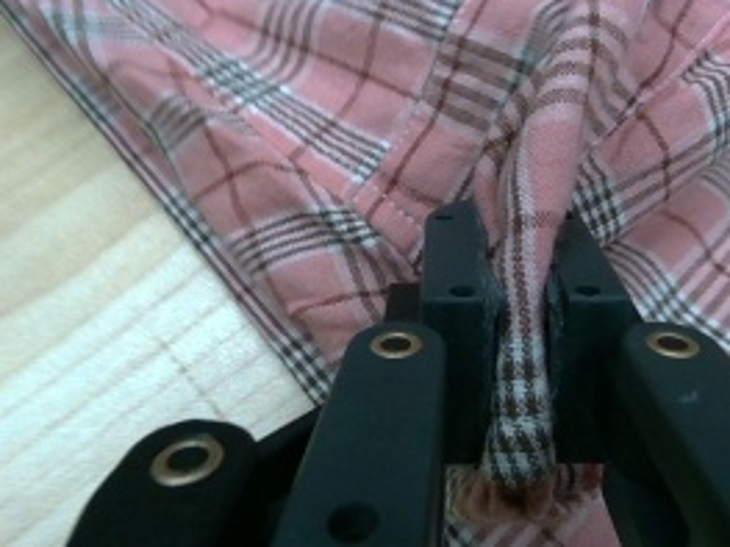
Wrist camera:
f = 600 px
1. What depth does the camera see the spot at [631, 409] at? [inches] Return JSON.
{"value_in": 2.7}
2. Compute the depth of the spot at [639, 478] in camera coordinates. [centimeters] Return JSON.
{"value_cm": 6.9}
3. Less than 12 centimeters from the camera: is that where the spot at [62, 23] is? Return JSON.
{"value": false}
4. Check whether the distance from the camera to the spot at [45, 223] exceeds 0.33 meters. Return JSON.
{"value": false}
